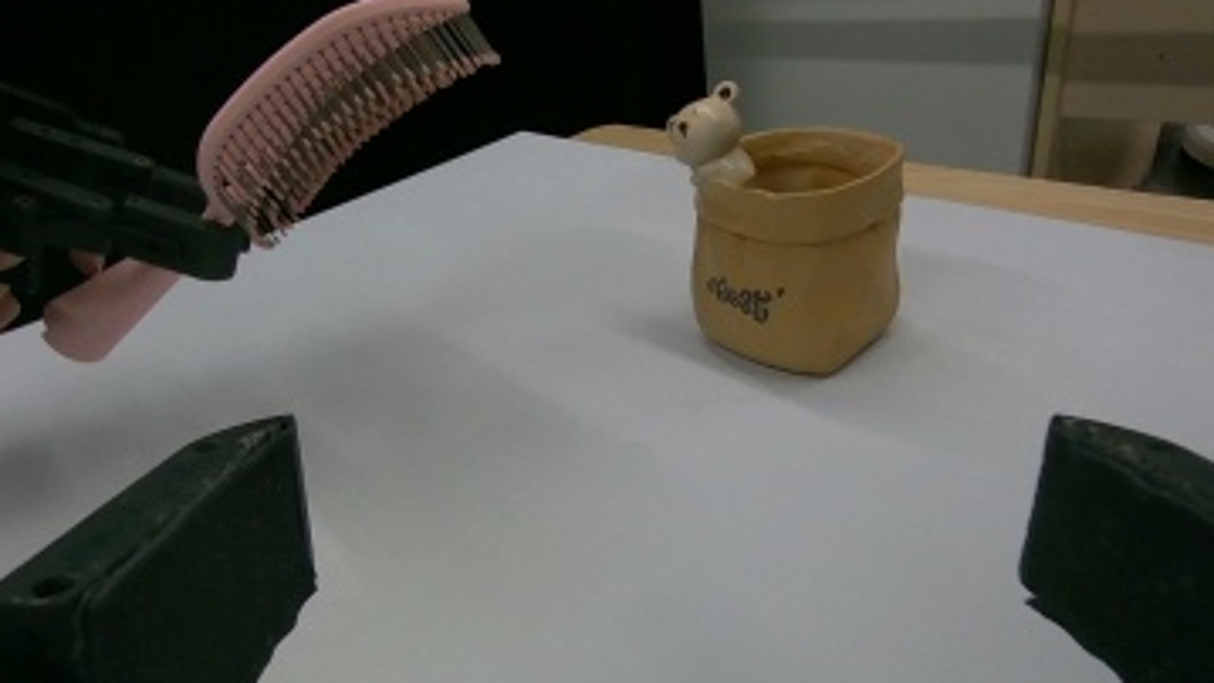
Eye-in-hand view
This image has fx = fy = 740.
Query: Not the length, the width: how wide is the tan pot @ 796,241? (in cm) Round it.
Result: around 7 cm
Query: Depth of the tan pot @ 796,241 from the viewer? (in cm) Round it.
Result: around 26 cm
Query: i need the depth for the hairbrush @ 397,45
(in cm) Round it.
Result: around 24 cm
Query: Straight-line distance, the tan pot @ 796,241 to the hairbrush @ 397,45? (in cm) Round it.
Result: around 15 cm
